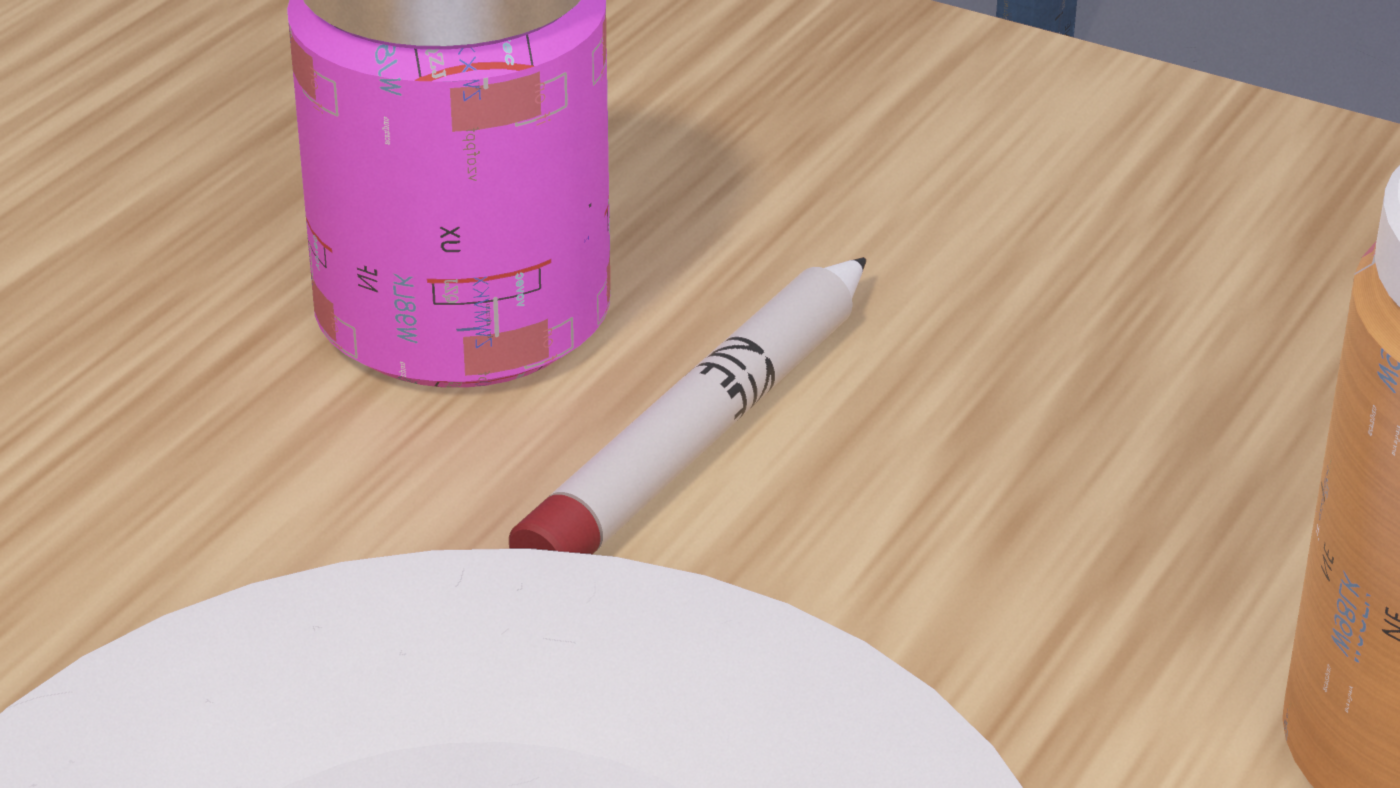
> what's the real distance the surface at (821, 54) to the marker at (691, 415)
About 193 millimeters apart.
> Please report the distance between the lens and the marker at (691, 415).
Estimated at 620 millimeters.
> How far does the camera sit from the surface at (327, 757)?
About 543 millimeters from the camera.
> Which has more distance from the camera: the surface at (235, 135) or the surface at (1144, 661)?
The surface at (235, 135) is deeper.
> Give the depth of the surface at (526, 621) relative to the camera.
The depth is 565 millimeters.
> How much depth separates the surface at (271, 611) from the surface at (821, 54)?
Close to 218 millimeters.
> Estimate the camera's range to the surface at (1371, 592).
The surface at (1371, 592) sits about 502 millimeters away.
